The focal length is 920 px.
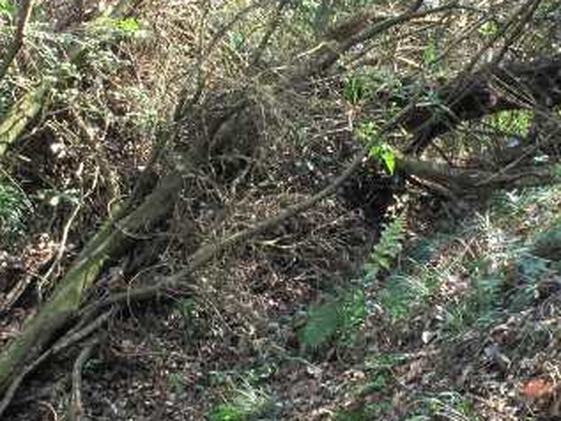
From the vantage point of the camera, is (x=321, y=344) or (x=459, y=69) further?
(x=459, y=69)

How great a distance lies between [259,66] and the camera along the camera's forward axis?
26.0ft

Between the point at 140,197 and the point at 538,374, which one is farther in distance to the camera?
the point at 140,197

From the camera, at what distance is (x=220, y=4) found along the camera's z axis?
8645 mm

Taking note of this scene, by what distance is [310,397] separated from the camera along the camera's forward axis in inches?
230

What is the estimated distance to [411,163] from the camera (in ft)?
26.0

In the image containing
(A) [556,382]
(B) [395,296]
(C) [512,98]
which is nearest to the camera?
(A) [556,382]

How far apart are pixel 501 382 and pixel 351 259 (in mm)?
3195

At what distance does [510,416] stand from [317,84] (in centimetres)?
417

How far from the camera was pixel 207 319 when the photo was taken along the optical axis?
7.36 metres

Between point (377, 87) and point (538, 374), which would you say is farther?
point (377, 87)

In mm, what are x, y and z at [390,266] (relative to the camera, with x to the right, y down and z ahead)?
(846, 428, 7127)

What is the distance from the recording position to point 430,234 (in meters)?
7.58

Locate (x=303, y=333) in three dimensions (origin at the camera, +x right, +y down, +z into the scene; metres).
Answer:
(0.16, 0.86, 6.50)

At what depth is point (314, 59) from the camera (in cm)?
802

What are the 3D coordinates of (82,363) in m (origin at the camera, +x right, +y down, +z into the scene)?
(-1.49, 1.15, 6.97)

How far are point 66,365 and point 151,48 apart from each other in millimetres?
3144

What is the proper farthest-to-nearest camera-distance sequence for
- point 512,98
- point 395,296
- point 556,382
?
point 512,98 > point 395,296 > point 556,382

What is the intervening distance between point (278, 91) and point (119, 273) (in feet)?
6.52

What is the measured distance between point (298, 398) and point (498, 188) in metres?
2.69

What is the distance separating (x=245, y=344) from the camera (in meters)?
7.06

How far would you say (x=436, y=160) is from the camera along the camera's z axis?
8.08 metres

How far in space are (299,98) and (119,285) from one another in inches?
84.4
